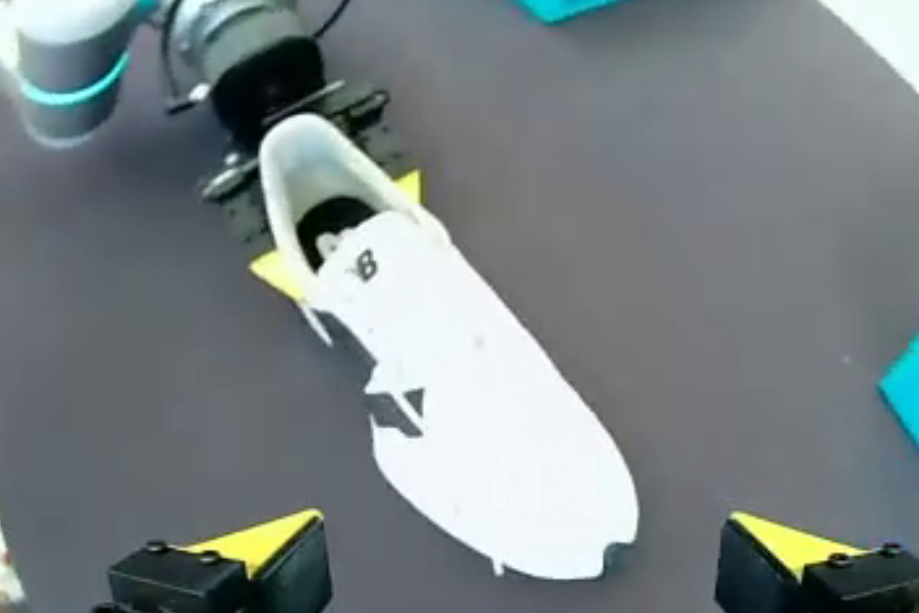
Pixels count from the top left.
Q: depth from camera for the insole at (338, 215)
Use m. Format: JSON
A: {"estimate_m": 0.322}
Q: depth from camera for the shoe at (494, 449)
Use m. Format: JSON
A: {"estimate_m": 0.252}
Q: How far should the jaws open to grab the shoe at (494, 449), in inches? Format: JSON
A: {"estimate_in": 3.5}
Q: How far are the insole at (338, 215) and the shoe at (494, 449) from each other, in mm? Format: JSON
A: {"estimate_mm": 176}
